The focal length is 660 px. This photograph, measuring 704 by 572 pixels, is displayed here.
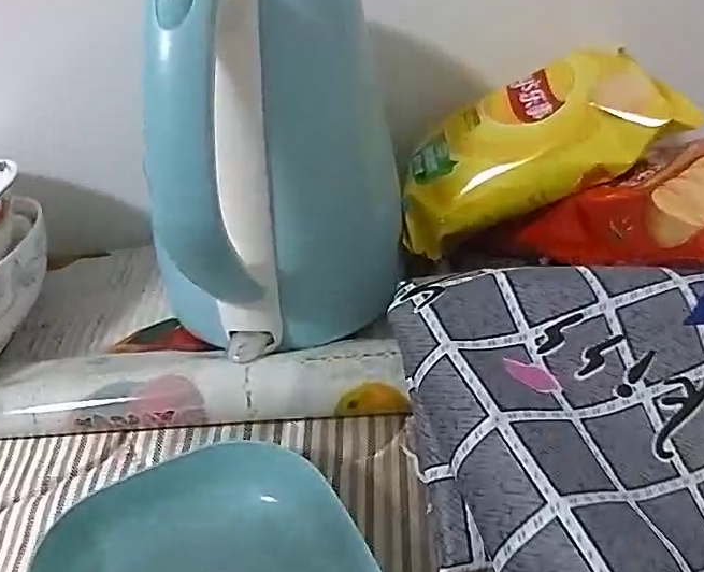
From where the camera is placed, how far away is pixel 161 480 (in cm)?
28.0

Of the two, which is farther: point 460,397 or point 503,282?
point 503,282

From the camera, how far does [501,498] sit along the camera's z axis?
21.9 centimetres

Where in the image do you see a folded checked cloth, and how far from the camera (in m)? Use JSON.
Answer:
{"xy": [688, 429], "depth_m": 0.253}

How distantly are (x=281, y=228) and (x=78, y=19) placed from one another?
0.776 ft

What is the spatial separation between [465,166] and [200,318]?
17.0 centimetres

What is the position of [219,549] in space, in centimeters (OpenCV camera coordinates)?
(-5.8, 11.2, 26.4)

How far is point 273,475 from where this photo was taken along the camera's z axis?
27.9cm

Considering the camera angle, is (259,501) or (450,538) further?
(259,501)

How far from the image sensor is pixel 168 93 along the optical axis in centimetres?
24.1

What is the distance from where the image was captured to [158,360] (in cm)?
34.6

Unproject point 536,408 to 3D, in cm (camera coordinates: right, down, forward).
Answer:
(7.3, 4.6, 24.9)

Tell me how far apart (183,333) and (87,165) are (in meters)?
0.171

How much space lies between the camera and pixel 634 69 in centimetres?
34.6

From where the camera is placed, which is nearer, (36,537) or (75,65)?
(36,537)

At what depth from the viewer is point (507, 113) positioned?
0.383 m

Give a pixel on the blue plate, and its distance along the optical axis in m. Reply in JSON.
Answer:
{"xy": [204, 569], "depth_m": 0.258}

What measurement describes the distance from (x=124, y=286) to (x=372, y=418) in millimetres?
223

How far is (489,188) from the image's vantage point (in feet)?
1.186
